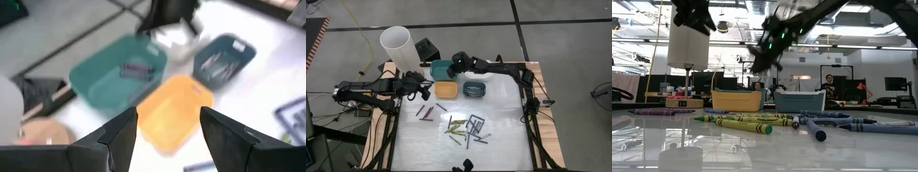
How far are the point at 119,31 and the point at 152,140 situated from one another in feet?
5.636

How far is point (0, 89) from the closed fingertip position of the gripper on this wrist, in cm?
17.4

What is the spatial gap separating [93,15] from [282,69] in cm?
208.9

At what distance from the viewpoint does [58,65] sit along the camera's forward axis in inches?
61.44

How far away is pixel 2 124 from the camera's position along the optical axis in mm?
150

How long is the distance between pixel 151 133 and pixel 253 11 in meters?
0.613

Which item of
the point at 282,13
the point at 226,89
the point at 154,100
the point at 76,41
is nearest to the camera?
the point at 154,100

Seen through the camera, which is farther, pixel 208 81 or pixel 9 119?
pixel 208 81

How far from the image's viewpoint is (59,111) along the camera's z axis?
370mm

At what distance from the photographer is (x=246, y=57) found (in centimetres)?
41.1

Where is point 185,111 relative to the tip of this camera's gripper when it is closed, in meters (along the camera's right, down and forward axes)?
(0.062, 0.038, 0.252)

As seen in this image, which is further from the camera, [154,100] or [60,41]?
[60,41]

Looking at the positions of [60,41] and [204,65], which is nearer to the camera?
[204,65]

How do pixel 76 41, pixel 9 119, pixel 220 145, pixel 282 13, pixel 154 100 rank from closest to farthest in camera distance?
pixel 220 145 < pixel 9 119 < pixel 154 100 < pixel 282 13 < pixel 76 41

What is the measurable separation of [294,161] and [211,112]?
52 millimetres

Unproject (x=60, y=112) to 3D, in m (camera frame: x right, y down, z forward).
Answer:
(-0.226, 0.060, 0.368)

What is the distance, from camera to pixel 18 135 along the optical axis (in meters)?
0.299

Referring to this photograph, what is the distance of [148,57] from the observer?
422mm

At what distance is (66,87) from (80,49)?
56.92 inches

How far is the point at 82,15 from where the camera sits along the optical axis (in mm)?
1957

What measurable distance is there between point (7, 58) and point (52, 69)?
0.568 meters

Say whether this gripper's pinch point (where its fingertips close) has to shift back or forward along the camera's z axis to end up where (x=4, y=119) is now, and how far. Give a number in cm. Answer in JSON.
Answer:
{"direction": "forward", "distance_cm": 4.3}

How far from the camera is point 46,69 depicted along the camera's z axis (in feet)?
5.060

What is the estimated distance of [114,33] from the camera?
69.82 inches

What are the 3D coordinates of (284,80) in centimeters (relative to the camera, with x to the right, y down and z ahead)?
(35.1, -1.8, 41.2)

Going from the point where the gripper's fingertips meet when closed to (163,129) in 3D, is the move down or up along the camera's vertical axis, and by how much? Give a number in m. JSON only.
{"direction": "down", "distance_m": 0.073}

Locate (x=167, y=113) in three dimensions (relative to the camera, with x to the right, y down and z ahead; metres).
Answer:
(0.030, 0.060, 0.361)
